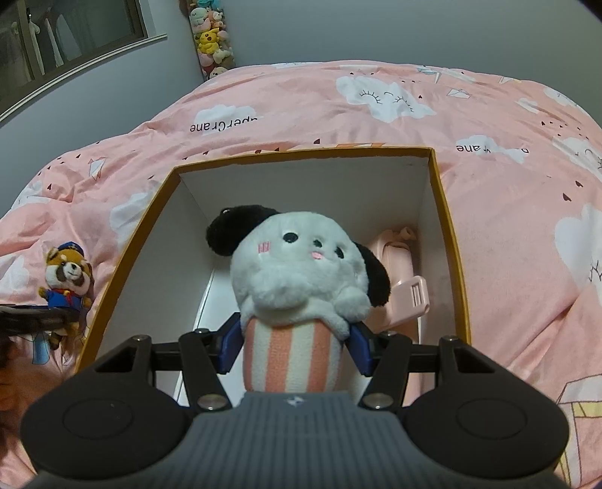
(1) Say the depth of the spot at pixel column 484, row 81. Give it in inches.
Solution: 29.0 in
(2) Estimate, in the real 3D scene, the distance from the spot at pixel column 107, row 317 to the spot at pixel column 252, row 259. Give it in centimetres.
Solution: 12.5 cm
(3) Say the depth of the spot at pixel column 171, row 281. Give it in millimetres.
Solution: 238 mm
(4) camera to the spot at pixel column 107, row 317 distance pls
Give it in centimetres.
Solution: 16.3 cm
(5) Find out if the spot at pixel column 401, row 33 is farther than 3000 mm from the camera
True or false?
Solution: False
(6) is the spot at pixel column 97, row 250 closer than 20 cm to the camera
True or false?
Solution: False
